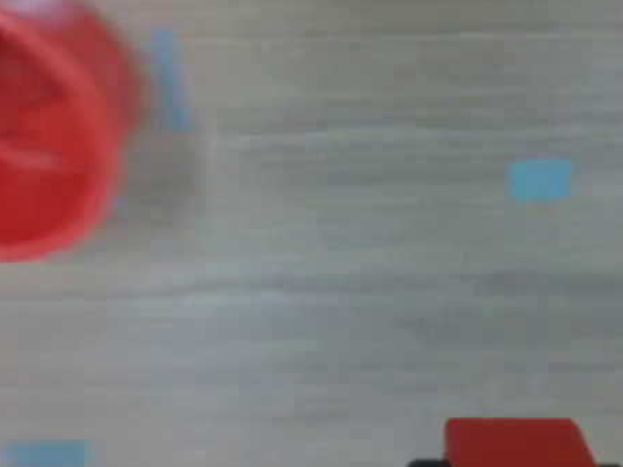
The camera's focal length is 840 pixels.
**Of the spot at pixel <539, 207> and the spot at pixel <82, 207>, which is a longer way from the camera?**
The spot at pixel <539, 207>

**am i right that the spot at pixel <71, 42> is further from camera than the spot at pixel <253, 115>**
No

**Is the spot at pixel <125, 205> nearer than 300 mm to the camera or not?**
No

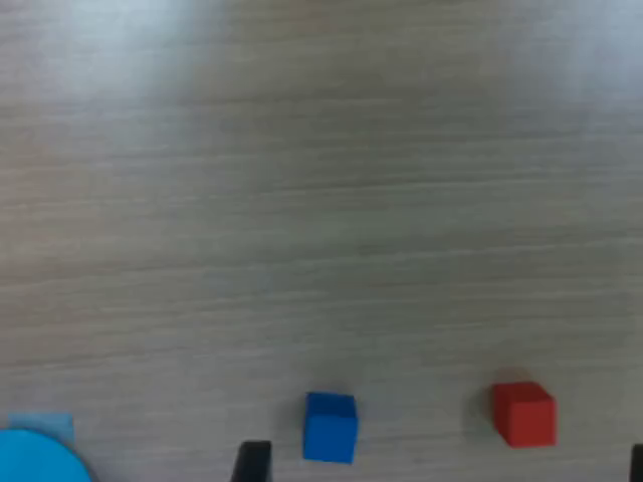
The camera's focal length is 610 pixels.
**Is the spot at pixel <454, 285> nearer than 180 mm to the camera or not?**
No

